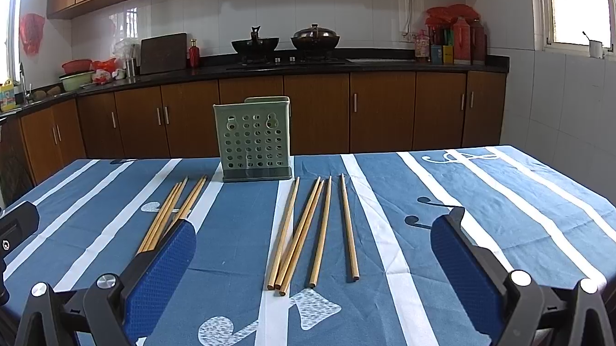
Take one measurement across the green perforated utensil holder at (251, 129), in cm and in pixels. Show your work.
Physical span ≈ 12.4 cm
Opposite edges: (218, 140), (289, 137)
Span in pixels = √((289 − 218)² + (140 − 137)²) = 71 px
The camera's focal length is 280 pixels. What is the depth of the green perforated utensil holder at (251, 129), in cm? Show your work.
Depth = focal length × physical span / span in pixels = 280 × 12.4 / 71 = 48.9 cm
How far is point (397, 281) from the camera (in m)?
0.26
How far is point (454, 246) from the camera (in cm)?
8.8
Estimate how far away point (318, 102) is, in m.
1.60
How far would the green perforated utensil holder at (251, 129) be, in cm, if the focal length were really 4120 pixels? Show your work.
Depth = focal length × physical span / span in pixels = 4120 × 12.4 / 71 = 719.5 cm
